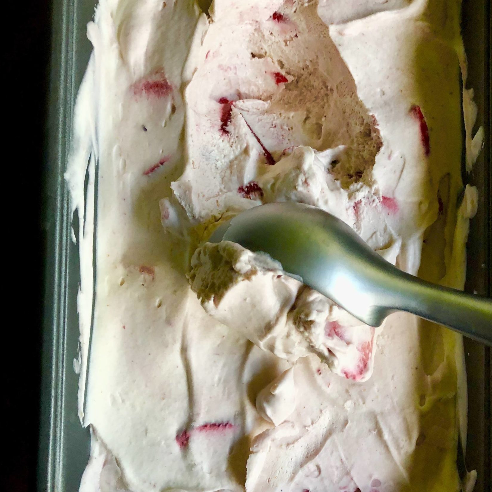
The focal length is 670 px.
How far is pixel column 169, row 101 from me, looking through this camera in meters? 0.201
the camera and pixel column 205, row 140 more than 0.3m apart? No
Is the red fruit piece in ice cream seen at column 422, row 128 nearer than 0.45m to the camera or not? Yes
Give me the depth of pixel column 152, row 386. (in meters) 0.199
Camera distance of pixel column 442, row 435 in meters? 0.204
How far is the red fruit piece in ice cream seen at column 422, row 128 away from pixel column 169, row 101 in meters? 0.077
